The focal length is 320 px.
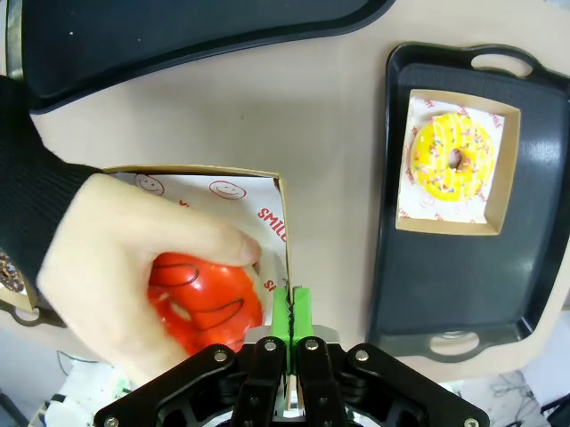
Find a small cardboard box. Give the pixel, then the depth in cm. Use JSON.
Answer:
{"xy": [208, 191], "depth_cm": 14.5}

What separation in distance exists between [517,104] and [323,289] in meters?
0.330

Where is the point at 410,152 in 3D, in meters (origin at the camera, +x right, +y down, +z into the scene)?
(0.119, -0.068, 0.300)

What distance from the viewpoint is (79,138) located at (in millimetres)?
340

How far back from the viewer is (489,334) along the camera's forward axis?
40.5 centimetres

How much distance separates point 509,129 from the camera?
284 mm

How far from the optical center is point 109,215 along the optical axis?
0.128 metres

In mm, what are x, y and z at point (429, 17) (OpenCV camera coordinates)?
(146, -211, 266)

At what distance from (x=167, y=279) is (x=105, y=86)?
285 millimetres

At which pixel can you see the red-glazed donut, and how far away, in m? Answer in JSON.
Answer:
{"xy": [207, 297], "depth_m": 0.150}

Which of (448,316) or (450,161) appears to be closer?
(450,161)

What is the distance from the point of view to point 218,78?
308mm

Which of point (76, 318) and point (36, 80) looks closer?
point (76, 318)

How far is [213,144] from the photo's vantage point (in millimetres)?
335

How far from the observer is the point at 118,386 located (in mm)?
669

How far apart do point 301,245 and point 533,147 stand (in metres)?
0.314

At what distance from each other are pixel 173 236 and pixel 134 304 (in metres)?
0.037

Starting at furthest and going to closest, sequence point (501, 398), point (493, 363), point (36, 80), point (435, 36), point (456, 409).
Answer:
point (501, 398) > point (493, 363) > point (36, 80) > point (435, 36) > point (456, 409)

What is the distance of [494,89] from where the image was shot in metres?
0.289
